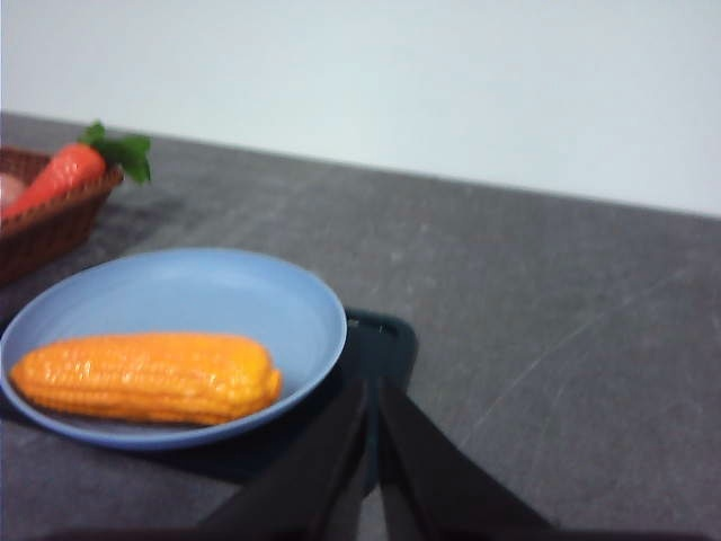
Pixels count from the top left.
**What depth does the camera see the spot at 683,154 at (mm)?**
roughly 647 mm

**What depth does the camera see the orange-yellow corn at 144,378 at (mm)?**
roughly 254 mm

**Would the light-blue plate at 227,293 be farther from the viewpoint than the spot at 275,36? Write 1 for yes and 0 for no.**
0

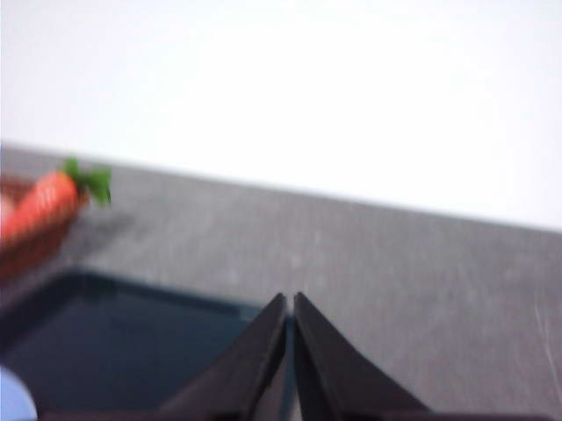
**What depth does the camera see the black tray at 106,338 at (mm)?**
roughly 342 mm

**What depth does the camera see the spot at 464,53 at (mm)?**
roughly 623 mm

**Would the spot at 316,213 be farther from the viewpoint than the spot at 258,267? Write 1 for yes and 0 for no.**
1

